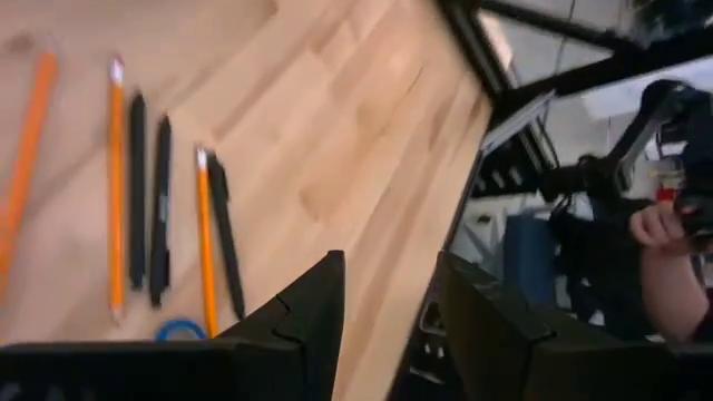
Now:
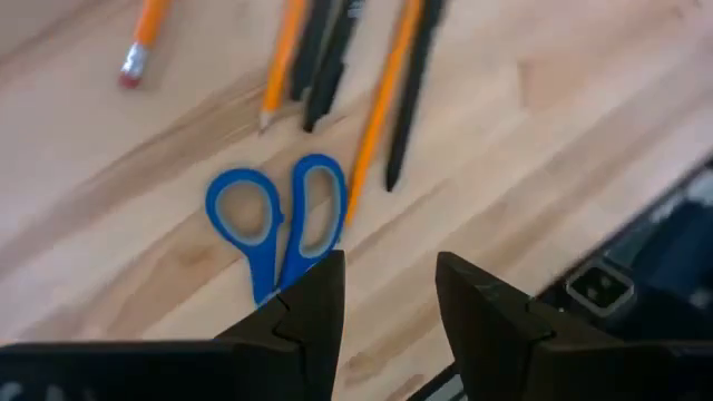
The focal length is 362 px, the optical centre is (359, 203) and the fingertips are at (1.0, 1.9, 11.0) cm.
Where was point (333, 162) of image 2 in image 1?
[187, 322]
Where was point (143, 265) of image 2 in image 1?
out of view
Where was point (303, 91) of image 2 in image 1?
[142, 280]
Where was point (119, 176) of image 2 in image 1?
out of view
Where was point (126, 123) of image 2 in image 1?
out of view
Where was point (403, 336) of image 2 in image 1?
out of view
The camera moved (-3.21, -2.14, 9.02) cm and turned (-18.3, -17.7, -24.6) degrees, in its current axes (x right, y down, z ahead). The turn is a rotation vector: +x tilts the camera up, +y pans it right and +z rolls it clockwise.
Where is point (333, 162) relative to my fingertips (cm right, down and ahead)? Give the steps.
Match in image 1: (187, 322)
Lens distortion: small, but the point shifts too little to triangulate reliably
Depth ≈ 21.8 cm
Right of the camera = (x - centre x) * depth / focal length = (333 - 359) * 21.8 / 362 = -1.6 cm
Down from the camera = (y - centre y) * depth / focal length = (162 - 203) * 21.8 / 362 = -2.5 cm
From the fingertips = (right, down, depth) - fingertips = (-1.6, -2.5, 21.8) - (1.0, 1.9, 11.0) = (-2.6, -4.4, 10.8) cm
If I closed now, would that point be between the fingertips? no
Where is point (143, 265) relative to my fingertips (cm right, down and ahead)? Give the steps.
Match in image 1: out of view, so can't triangulate
Depth ≈ 20.1 cm
Right of the camera ≈ -12.2 cm
Down from the camera ≈ 3.5 cm
From the fingertips = (right, down, depth) - fingertips = (-12.2, 3.5, 20.1) - (1.0, 1.9, 11.0) = (-13.2, 1.6, 9.1) cm
If I closed now, would that point be between the fingertips? no
